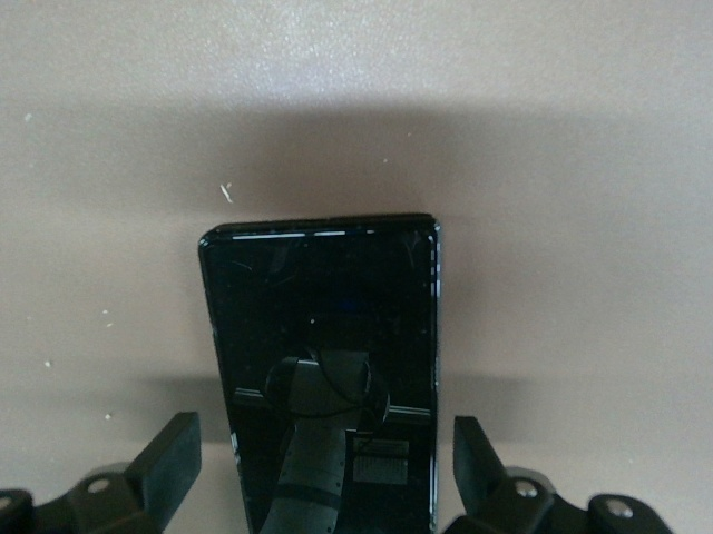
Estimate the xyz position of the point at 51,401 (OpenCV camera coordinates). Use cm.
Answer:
(-11.0, 4.7, 15.2)

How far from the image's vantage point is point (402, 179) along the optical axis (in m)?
0.127

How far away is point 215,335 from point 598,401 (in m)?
0.135

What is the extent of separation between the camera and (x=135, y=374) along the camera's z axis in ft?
0.488

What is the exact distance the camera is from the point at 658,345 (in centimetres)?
14.6

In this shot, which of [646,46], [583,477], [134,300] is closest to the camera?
[646,46]

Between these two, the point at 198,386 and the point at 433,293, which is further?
the point at 198,386

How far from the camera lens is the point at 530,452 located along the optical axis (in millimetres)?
161

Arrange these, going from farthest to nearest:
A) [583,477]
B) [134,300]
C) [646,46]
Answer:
[583,477]
[134,300]
[646,46]

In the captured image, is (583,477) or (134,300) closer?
(134,300)

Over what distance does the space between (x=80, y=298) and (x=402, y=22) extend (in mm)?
129

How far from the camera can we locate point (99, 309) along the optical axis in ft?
0.460

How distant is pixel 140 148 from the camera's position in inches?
4.85

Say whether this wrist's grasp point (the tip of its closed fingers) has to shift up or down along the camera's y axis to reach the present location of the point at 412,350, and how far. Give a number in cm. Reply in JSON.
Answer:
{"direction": "up", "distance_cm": 3.5}

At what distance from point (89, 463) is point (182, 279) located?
8.8cm

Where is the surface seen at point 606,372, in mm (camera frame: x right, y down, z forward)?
(86, 36, 149)

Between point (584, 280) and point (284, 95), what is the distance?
108 mm

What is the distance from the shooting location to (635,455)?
162mm

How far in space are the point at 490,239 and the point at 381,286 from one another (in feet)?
0.123

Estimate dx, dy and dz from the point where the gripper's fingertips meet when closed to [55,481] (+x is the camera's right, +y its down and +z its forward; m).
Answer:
(-0.107, 0.022, 0.001)

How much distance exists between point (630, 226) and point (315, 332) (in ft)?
0.334

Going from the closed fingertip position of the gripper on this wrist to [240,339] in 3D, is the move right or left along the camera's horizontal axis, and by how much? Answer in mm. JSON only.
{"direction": "left", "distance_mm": 26}

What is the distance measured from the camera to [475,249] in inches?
5.28

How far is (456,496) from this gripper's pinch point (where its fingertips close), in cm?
5.8

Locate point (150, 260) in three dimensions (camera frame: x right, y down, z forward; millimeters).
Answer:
(-65, -2, 135)

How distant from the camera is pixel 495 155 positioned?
0.124 m

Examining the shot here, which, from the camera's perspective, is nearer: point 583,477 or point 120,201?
point 120,201
